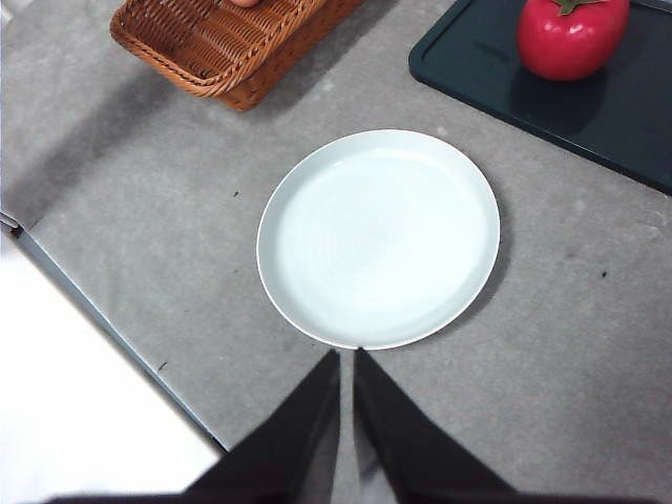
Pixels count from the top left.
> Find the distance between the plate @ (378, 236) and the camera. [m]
0.372 m
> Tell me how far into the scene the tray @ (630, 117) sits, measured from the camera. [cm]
36.2 cm
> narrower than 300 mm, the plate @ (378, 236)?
yep
